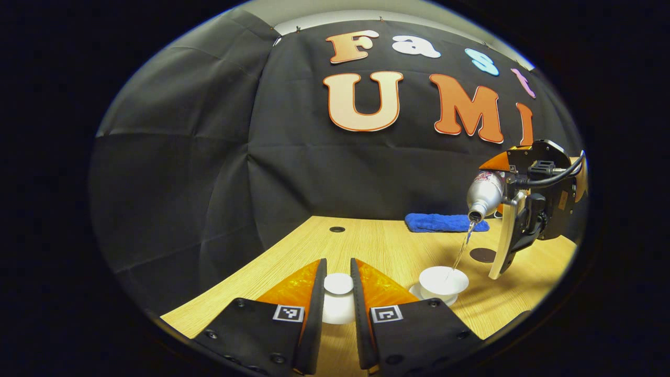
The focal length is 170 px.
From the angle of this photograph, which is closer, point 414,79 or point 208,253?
point 208,253

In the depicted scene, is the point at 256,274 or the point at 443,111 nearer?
the point at 256,274

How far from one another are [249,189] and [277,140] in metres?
0.259

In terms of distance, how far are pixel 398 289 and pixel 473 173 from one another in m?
0.715

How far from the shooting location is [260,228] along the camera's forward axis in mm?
683

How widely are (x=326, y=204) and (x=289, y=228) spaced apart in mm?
212

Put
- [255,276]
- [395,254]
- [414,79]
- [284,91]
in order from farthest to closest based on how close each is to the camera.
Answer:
1. [284,91]
2. [414,79]
3. [395,254]
4. [255,276]

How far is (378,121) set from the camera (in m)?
0.592

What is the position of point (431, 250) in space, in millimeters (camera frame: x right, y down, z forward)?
(276, 192, 397)

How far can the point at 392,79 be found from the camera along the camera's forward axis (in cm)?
51.8

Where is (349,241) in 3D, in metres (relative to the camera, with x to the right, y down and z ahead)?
(0.044, 0.173, 0.496)

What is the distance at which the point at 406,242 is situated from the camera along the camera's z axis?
475 mm

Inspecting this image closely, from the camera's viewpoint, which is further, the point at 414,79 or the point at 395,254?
the point at 414,79

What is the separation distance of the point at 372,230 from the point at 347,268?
282mm

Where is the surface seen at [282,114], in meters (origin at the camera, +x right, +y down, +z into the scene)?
(-0.225, -0.375, 0.627)

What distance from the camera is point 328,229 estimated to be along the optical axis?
0.602m

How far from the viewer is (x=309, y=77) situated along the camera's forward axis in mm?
581

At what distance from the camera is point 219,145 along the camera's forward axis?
458mm

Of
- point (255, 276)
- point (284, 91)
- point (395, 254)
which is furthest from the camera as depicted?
point (284, 91)

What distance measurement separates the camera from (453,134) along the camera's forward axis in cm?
51.0

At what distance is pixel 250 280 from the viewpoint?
0.251 m

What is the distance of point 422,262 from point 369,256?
138 mm

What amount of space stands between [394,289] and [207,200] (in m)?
0.571
